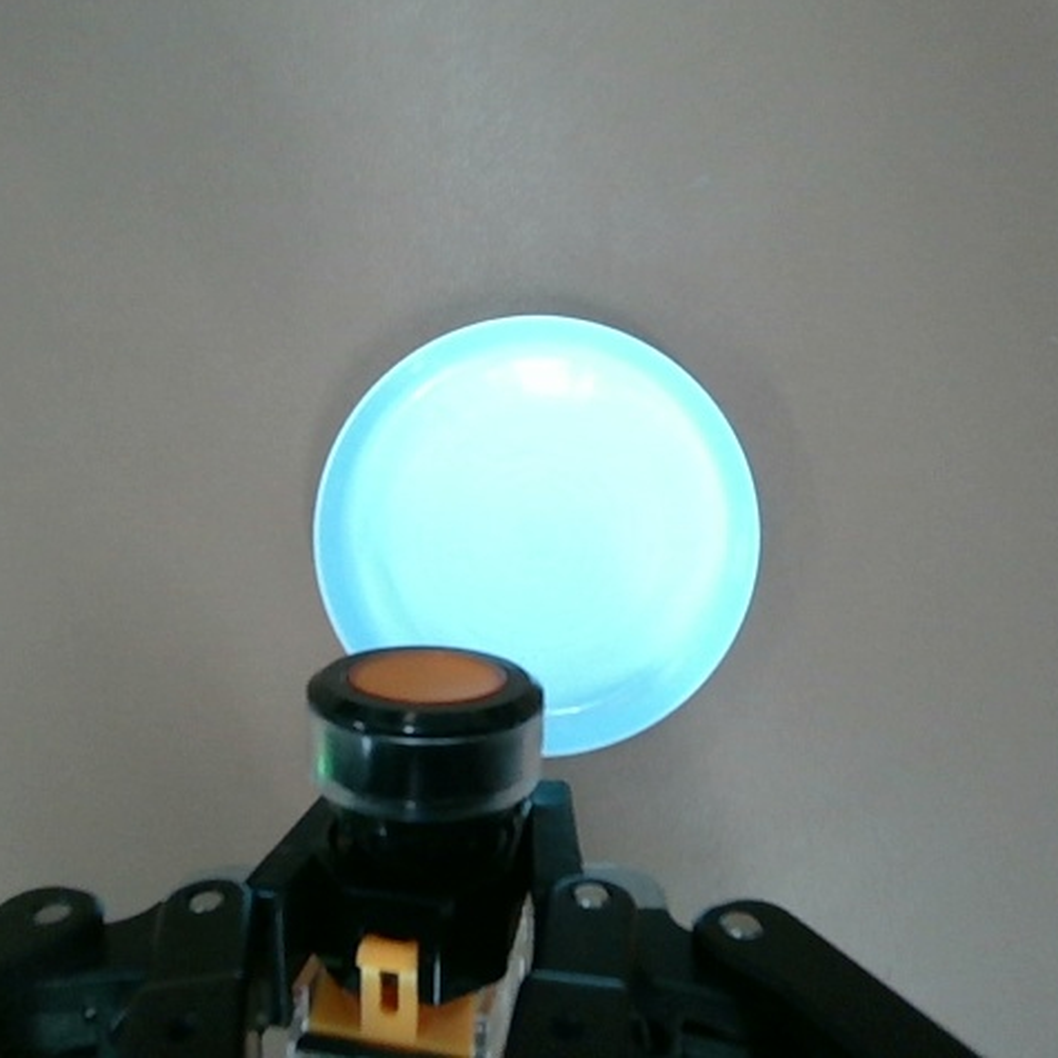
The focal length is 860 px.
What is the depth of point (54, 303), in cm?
37.6
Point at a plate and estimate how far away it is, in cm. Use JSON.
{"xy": [539, 501], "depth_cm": 37.4}
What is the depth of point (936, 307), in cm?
36.4
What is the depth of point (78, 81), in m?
0.364
